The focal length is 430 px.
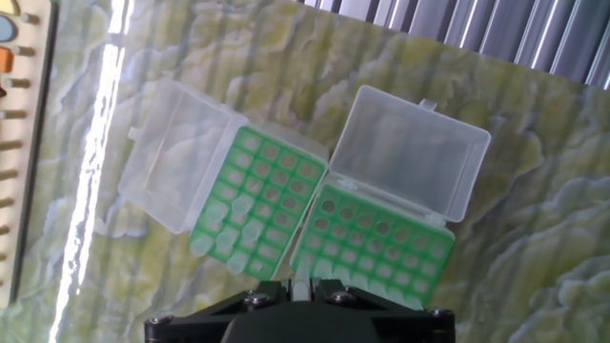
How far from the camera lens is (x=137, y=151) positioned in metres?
0.518

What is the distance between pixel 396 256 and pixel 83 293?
1.378 feet

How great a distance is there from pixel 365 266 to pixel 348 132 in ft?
0.555

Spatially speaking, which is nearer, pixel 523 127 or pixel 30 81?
pixel 523 127

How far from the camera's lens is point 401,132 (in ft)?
1.587

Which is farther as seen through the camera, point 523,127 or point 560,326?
point 560,326

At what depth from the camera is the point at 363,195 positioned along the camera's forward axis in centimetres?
37.3

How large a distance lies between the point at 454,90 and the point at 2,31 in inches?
20.37

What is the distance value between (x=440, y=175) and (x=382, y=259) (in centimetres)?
15.7

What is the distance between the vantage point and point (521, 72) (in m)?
0.464

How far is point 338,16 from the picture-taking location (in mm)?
473

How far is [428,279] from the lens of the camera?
1.222 feet

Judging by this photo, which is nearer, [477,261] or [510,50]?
[510,50]

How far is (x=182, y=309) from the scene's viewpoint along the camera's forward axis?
54.7 cm

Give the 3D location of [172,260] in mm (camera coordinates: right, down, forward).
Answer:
(-170, 116, 539)

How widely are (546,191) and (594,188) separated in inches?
1.96

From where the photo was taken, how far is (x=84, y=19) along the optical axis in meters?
0.502

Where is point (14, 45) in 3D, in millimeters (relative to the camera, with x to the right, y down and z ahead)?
(-336, -140, 494)

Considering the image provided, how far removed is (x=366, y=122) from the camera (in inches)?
19.14

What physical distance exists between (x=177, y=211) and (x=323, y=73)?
0.242 metres

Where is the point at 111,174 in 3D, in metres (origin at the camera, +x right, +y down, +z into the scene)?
(-0.240, 0.009, 0.529)
